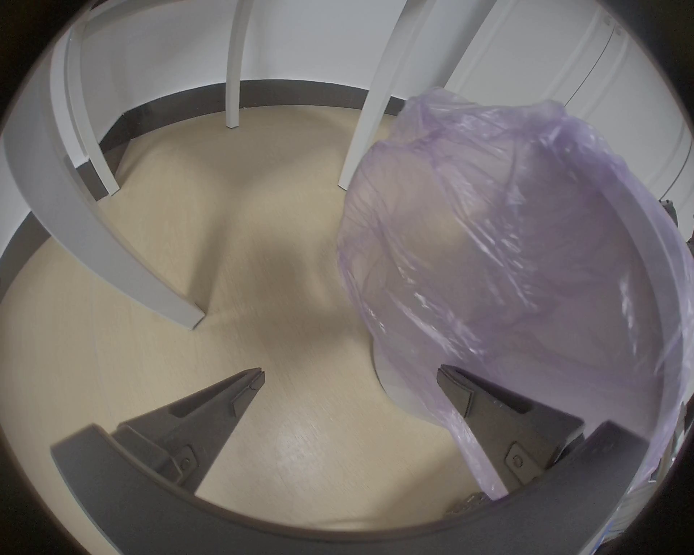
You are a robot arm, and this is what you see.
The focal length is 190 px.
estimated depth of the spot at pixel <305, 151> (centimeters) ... 37.2
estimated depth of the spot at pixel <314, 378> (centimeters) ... 19.1
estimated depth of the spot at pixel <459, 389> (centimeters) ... 6.6
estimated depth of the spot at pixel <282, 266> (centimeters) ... 23.9
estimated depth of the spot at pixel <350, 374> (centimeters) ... 20.4
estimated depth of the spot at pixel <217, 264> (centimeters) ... 21.3
